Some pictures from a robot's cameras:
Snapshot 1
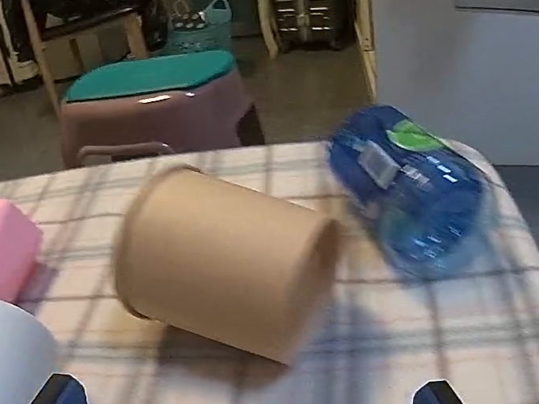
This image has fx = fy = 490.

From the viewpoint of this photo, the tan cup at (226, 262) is 20.9 centimetres away.
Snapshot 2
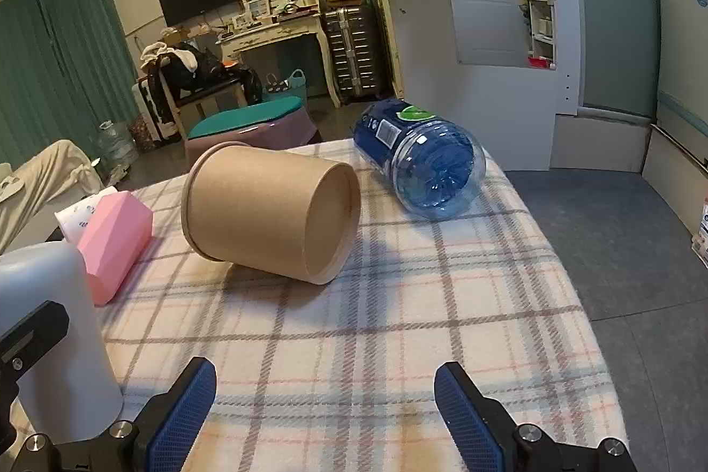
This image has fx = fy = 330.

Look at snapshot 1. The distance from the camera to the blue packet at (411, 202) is 24.8 centimetres.
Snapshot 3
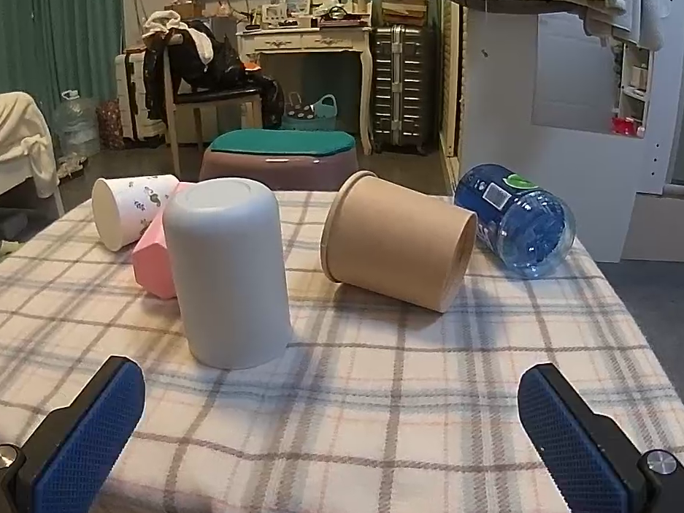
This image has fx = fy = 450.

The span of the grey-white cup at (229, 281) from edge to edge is 6.5 centimetres.
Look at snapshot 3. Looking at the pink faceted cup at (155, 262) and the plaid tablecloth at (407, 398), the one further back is the pink faceted cup.
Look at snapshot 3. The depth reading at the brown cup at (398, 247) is 28.7 centimetres.
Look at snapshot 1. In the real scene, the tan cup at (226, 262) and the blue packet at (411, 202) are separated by 10.7 centimetres, point to point.
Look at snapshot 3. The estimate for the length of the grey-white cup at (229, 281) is 11.5 centimetres.
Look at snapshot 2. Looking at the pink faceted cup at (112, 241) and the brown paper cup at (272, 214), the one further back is the pink faceted cup.
